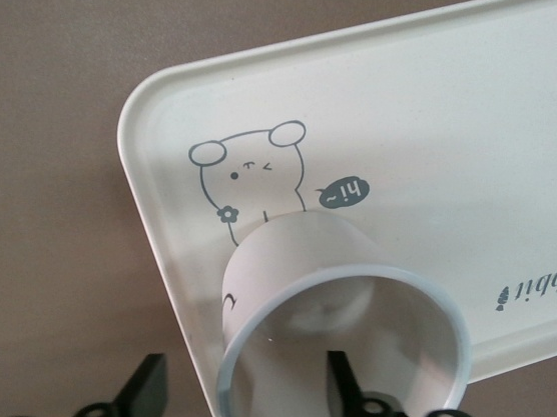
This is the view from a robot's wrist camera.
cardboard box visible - NO.
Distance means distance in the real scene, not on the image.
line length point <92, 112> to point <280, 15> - 99 millimetres.
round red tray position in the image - Can't see any round red tray.
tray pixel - <178, 309>
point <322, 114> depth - 199 millimetres.
